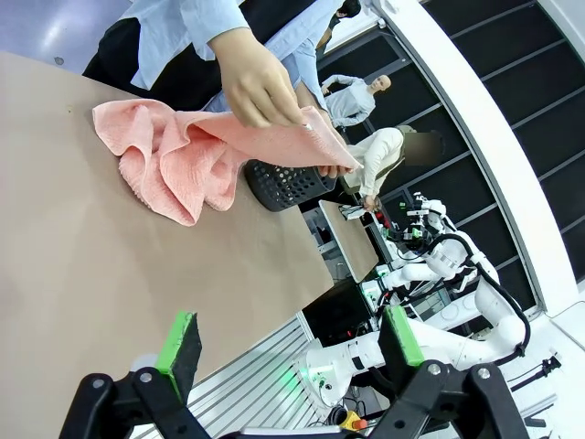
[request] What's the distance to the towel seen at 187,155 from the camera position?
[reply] 0.643 m
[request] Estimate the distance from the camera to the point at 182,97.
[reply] 0.775 m
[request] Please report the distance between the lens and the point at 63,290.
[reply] 0.333 m
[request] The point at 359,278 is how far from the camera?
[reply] 2.155 m
